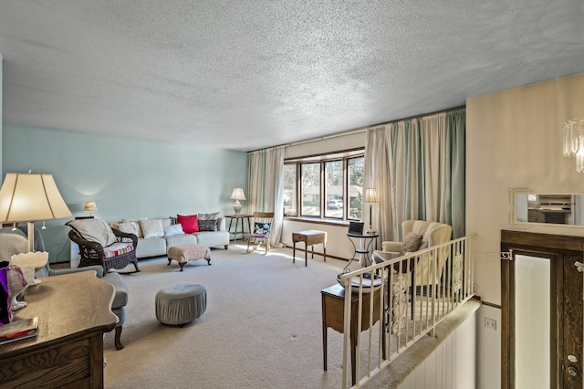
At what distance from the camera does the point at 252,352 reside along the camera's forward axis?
252cm

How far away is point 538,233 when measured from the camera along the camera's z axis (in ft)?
9.91

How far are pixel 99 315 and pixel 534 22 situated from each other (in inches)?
122

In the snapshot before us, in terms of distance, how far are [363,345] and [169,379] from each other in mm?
1672

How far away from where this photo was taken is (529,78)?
114 inches

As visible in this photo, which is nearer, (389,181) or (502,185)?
(502,185)

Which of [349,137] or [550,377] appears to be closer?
[550,377]

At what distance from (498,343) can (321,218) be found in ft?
12.7

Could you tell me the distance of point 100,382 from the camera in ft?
3.90

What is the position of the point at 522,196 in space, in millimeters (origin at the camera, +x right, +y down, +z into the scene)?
(2554, 25, 3139)

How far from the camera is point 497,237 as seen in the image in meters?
3.29

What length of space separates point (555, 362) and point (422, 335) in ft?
5.32

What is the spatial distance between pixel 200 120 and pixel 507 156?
14.2ft

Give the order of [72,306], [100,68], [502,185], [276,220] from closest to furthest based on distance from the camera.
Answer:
[72,306], [100,68], [502,185], [276,220]

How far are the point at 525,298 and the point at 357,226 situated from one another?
2360mm

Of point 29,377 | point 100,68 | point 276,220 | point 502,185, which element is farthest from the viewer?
point 276,220

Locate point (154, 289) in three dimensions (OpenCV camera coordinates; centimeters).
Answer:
(-201, 138, 415)

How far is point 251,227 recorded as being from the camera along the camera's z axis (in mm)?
7691

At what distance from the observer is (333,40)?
220 centimetres

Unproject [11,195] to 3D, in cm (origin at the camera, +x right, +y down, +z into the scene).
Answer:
(-147, 1, 148)

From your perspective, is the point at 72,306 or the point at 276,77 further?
the point at 276,77

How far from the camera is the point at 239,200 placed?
8.14 metres

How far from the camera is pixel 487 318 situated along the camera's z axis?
10.8ft
